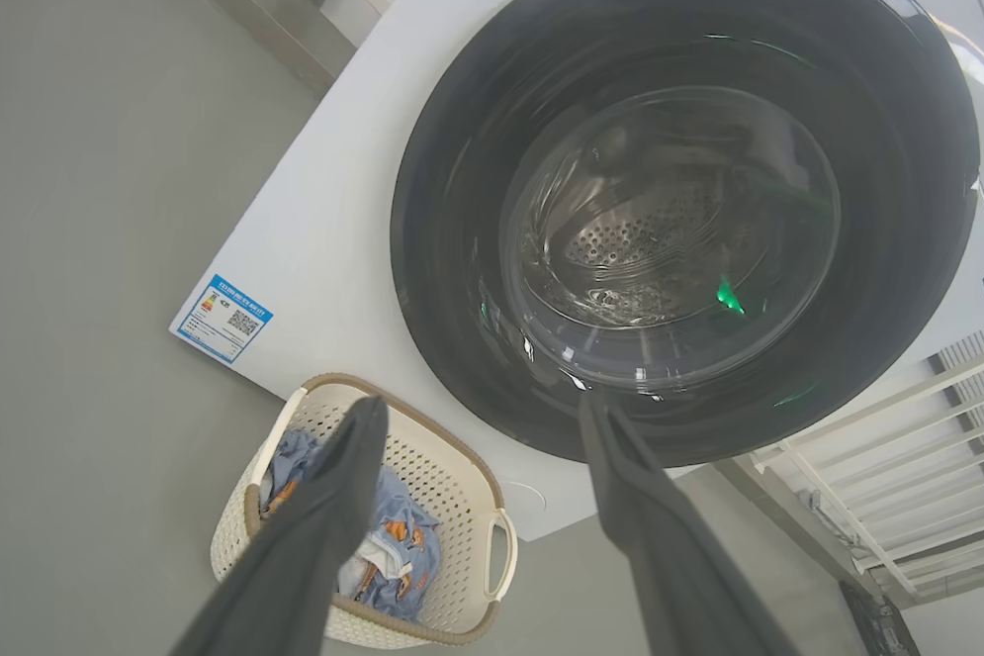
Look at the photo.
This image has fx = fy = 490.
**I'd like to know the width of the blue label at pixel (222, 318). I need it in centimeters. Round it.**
roughly 7 centimeters

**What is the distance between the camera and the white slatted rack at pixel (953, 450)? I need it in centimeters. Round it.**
154 centimeters, roughly.

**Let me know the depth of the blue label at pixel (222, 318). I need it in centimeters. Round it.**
51 centimeters.

